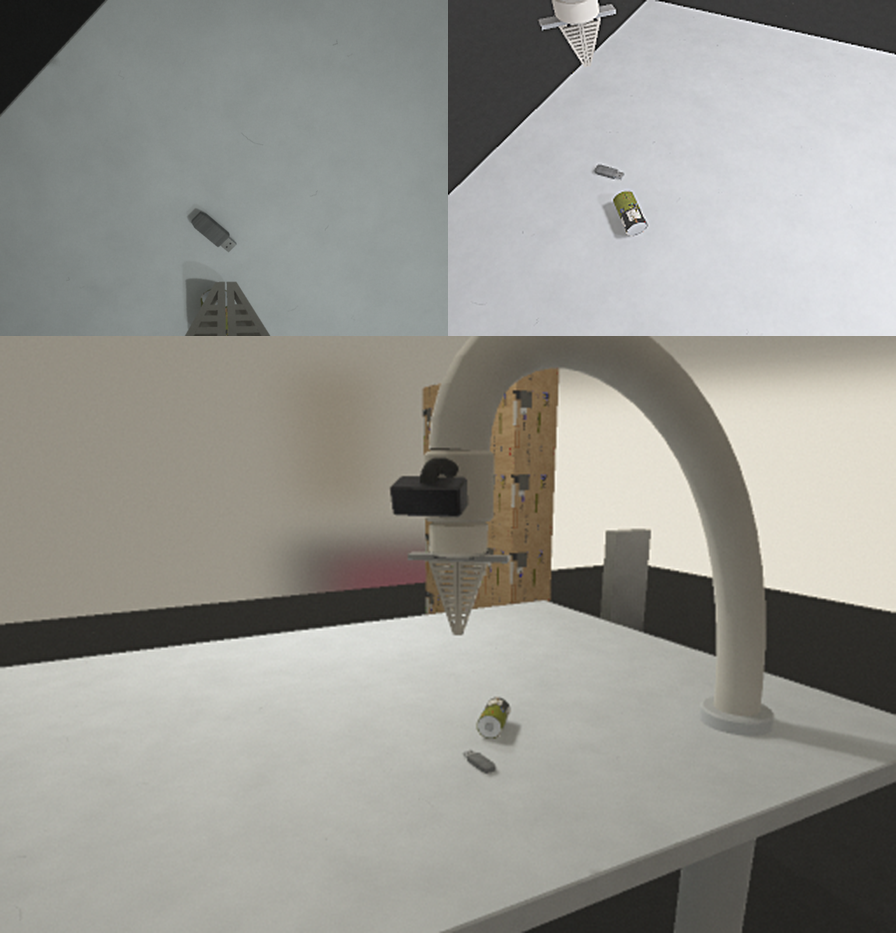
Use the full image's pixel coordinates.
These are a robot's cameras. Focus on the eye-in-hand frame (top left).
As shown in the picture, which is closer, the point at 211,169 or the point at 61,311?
the point at 211,169

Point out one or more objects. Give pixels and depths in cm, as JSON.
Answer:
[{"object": "plug", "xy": [213, 231], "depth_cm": 32.0}]

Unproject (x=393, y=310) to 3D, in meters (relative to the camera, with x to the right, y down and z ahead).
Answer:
(0.187, 0.156, 0.359)

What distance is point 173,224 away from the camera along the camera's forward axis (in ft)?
1.070

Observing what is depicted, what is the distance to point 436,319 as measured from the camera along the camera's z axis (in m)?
0.363

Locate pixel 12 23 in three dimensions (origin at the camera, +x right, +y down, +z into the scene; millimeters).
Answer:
(-611, -415, 939)

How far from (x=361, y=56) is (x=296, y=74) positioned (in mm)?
58

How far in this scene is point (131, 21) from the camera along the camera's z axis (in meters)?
0.272

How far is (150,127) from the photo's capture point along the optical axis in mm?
298

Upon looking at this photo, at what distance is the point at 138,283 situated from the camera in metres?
0.345

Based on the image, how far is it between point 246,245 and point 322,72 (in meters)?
0.182

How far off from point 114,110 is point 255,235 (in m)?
0.181

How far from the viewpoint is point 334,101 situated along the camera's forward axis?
0.293 m

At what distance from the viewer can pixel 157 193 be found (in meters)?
0.317

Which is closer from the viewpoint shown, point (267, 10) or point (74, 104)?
point (267, 10)

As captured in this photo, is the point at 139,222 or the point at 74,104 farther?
the point at 139,222

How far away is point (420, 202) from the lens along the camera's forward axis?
0.322m

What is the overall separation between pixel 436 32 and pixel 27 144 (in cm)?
37.6
